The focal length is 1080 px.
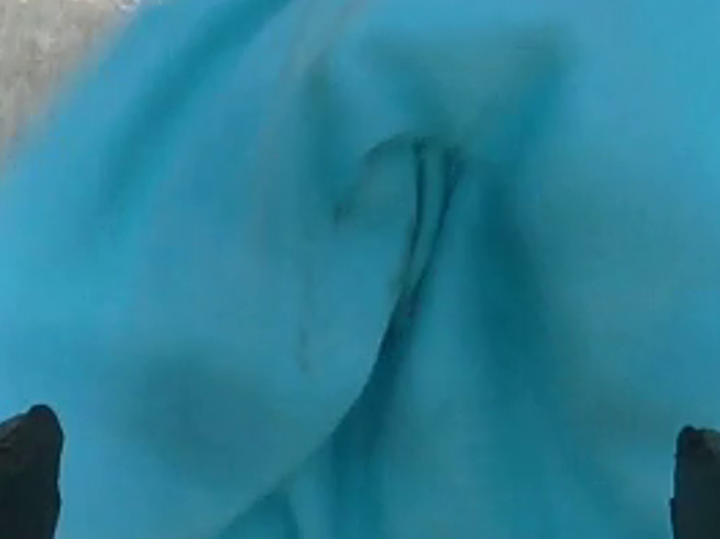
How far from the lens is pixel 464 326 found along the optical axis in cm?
22.5

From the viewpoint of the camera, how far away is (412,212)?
0.722 ft

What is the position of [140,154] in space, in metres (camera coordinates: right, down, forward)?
(-0.044, -0.023, 0.218)

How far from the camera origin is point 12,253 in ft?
0.71

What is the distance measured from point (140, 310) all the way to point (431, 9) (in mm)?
83

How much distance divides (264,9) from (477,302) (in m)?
0.07

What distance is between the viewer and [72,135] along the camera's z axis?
0.22 m

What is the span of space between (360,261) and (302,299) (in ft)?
0.05

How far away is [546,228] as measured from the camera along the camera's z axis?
22.3 centimetres

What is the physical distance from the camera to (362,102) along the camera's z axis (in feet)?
0.69

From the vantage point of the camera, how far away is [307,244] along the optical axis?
0.707ft

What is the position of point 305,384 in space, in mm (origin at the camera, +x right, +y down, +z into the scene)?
(-11, 23, 218)

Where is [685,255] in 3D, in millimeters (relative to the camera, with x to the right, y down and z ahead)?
(69, -3, 226)

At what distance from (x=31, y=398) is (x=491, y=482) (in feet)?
0.32

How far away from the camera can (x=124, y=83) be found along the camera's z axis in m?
0.22

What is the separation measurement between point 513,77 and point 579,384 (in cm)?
6.6

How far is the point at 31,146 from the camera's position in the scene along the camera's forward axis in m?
0.22

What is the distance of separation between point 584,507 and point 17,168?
0.14m
